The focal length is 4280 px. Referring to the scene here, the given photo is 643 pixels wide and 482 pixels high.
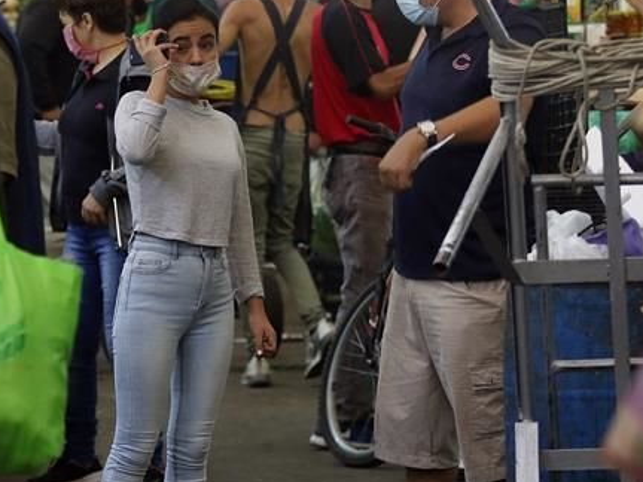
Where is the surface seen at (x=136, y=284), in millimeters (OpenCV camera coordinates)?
(-550, 130, 12706)

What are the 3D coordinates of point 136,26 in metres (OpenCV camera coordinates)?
(-1.22, -1.41, 28.06)

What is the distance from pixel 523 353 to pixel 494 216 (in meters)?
2.52

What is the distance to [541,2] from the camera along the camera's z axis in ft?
69.5

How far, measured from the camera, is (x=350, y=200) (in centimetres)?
1900

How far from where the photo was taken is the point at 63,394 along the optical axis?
840cm

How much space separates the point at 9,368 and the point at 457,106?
4.50m

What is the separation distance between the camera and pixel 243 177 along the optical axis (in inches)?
517

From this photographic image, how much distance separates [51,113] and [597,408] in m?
11.0

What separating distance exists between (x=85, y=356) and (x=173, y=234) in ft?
14.8

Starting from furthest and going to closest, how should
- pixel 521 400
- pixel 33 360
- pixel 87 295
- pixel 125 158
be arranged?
1. pixel 87 295
2. pixel 125 158
3. pixel 521 400
4. pixel 33 360

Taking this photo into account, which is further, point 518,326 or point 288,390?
point 288,390

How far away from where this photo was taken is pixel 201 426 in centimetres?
1306

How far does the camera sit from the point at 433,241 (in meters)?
12.5

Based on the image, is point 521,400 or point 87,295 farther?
point 87,295

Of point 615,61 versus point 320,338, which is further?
point 320,338

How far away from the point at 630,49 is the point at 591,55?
139 millimetres

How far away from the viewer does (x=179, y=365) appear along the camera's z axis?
43.1ft

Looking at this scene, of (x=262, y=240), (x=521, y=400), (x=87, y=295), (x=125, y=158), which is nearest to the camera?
(x=521, y=400)

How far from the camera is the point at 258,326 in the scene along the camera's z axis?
44.3 feet

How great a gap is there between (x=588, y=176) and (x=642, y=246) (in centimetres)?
81

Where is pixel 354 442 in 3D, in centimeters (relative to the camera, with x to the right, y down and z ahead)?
(14, 86, 1818)

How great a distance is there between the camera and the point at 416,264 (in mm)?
12583
